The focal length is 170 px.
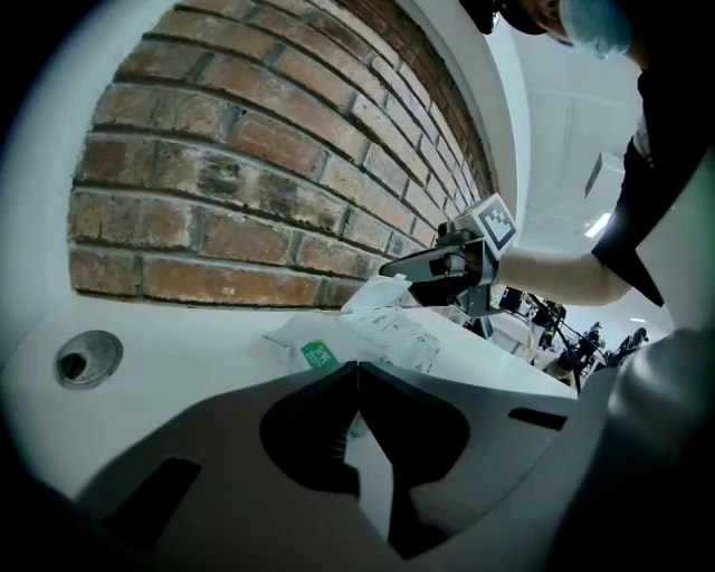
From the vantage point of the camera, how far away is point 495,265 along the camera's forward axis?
17.2 centimetres

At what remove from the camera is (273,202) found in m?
0.18

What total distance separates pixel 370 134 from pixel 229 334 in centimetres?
34.2

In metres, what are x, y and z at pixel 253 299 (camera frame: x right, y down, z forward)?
(-0.141, 0.021, 0.204)

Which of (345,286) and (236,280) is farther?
(345,286)

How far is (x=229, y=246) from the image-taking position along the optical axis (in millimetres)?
164

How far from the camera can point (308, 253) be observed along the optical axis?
9.25 inches

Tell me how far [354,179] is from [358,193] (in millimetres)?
23

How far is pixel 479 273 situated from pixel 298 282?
243mm

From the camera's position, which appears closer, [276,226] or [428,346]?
[428,346]

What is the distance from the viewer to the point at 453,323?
1.666 ft

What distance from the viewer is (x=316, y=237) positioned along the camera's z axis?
0.767 ft

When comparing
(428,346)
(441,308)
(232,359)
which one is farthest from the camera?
(441,308)

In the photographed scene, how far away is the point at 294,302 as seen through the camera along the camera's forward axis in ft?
0.81

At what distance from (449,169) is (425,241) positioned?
23.4cm

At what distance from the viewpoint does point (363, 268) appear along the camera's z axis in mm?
318

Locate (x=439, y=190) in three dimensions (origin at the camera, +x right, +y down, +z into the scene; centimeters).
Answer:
(21.9, -25.3, 39.6)
